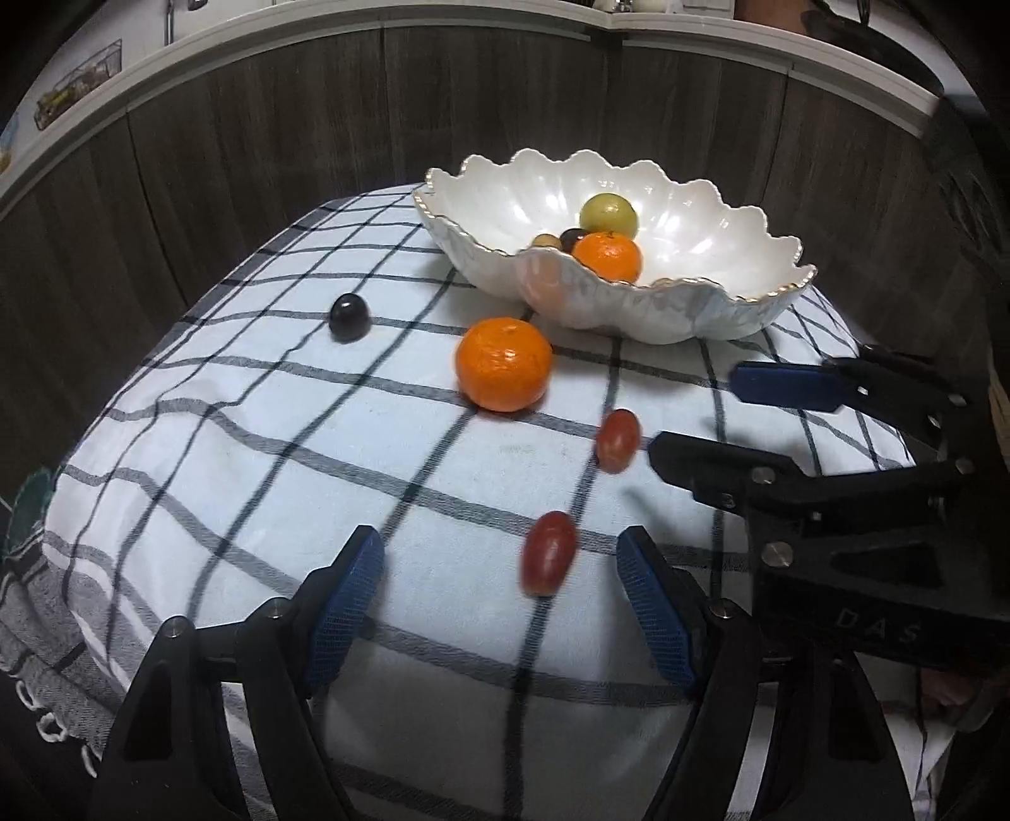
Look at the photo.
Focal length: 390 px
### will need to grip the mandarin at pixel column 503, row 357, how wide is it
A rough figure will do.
I'd estimate 4 cm.

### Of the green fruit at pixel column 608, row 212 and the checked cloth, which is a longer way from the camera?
It's the green fruit.

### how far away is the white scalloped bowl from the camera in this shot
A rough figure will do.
27 cm or so.

